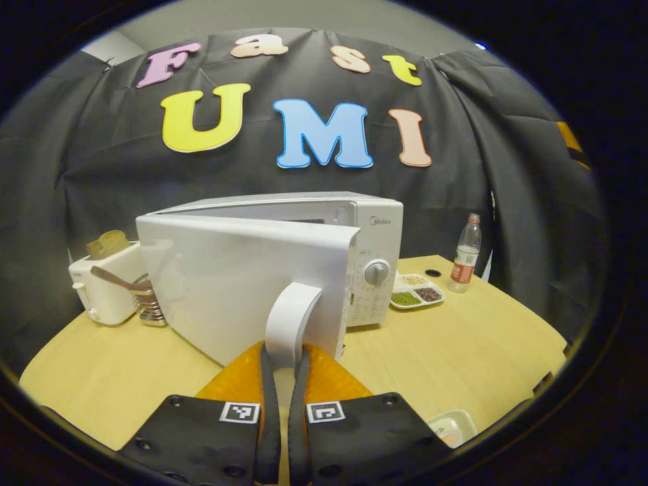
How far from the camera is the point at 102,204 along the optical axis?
19.50 inches

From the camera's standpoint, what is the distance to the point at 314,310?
0.458 feet

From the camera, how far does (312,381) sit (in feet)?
0.29

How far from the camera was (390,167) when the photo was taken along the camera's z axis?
0.79 meters

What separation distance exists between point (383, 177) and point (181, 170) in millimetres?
754

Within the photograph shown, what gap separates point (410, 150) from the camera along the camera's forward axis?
791mm

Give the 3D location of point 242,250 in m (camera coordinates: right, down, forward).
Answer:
(-0.060, 0.006, 0.152)

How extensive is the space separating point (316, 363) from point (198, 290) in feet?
0.55

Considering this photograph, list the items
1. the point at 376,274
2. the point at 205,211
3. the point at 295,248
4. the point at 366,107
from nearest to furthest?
the point at 295,248
the point at 205,211
the point at 376,274
the point at 366,107

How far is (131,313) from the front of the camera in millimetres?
353

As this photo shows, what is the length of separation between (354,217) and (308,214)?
0.222 feet

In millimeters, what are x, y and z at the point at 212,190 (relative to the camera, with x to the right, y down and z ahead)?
(-379, -216, 659)

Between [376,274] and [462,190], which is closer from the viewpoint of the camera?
[376,274]

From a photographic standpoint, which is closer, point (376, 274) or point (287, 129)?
point (376, 274)

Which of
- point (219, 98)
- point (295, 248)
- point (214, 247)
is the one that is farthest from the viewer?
point (219, 98)

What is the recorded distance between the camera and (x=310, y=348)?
0.12m

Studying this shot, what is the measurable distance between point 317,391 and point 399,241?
299 millimetres

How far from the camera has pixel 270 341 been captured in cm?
11.4

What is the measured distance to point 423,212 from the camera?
854 millimetres

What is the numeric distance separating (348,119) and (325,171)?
0.27 meters

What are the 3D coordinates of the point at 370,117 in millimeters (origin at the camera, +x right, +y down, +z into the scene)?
(217, -571, 724)

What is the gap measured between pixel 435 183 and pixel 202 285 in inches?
37.96

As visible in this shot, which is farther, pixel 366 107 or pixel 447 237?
pixel 447 237
